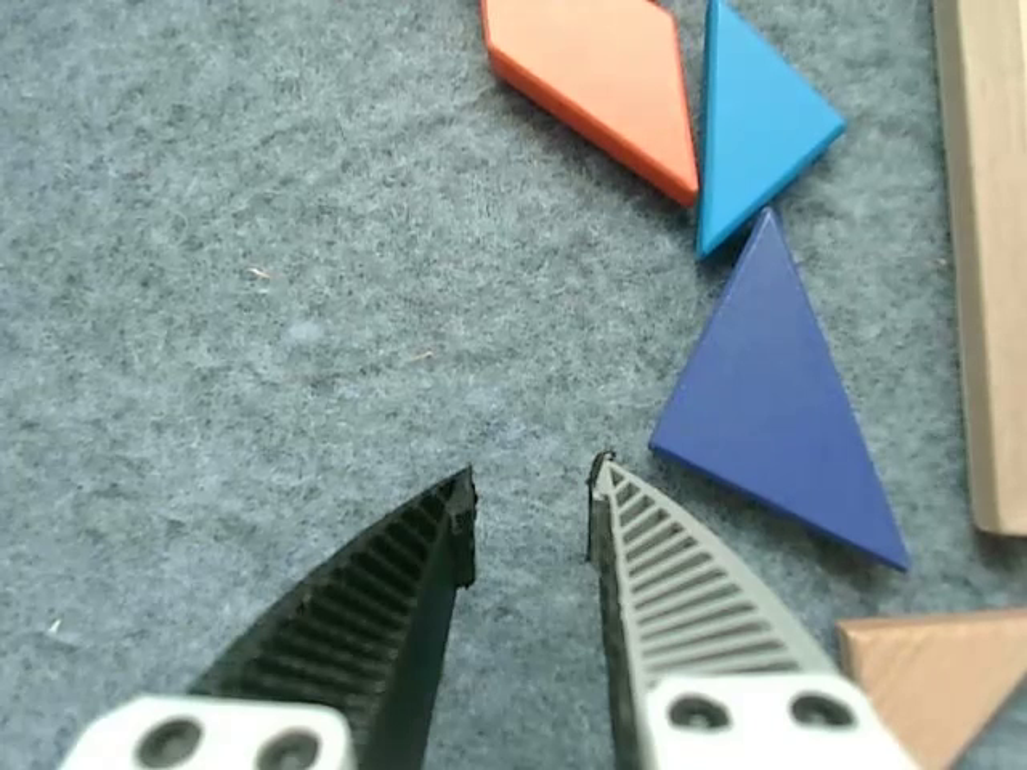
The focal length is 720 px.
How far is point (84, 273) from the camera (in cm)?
15.4
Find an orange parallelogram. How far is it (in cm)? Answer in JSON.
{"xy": [594, 60], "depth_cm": 13.3}
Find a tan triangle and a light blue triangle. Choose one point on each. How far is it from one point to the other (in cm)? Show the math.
Tan triangle: pixel (936, 674), depth ~ 11.7 cm
Light blue triangle: pixel (772, 124), depth ~ 12.8 cm
Difference in the image plane ~ 9.5 cm
Depth difference = 12.8 - 11.7 = 1.1 cm
Distance = sqrt(difference in the image plane**2 + depth difference**2) = sqrt(9.5**2 + 1.1**2) = 9.6 cm
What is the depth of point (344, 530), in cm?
14.2
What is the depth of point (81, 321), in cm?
15.3
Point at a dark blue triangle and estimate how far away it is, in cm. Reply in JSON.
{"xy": [758, 416], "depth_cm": 12.4}
